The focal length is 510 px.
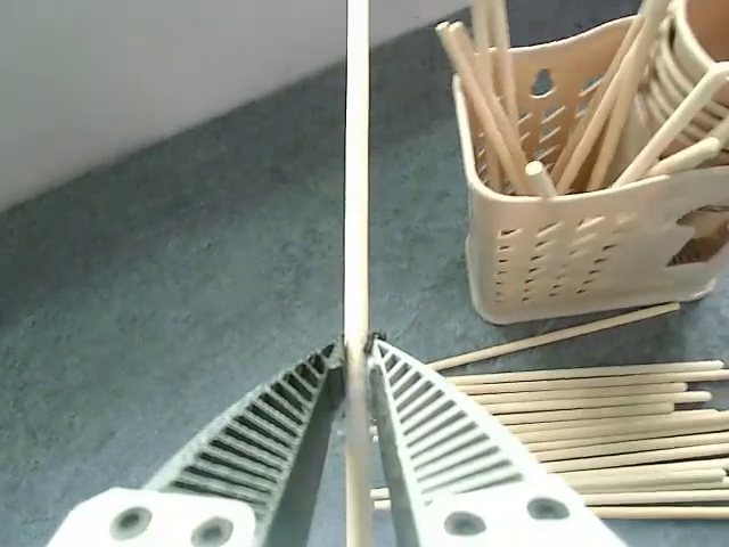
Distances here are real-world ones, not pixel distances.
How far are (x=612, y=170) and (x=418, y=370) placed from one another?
17.0 centimetres

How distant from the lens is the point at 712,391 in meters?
0.290

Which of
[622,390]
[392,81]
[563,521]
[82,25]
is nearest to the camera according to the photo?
[563,521]

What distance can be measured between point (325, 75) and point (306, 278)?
0.187 metres

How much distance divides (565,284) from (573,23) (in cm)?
24.6

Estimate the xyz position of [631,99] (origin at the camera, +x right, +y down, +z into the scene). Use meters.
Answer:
(0.102, -0.067, 0.198)

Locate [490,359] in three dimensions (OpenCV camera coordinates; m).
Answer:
(0.079, 0.054, 0.324)

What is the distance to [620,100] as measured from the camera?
0.658 feet

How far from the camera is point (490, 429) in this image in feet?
0.304

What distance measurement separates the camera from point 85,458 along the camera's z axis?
1.177 ft

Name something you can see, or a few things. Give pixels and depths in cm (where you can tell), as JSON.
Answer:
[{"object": "single chopstick", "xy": [355, 171]}, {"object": "pale wall", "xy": [138, 80], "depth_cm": 41.0}, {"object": "cream slotted basket", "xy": [570, 244], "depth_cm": 22.8}]

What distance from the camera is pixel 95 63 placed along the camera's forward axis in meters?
0.387

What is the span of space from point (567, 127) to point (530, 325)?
0.128 metres

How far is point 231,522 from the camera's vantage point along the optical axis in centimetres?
7.1

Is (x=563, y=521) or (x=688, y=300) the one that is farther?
(x=688, y=300)

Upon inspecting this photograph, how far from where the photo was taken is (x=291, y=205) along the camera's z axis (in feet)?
1.317

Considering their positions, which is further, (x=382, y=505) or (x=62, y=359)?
(x=62, y=359)

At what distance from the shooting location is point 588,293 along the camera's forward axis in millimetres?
293
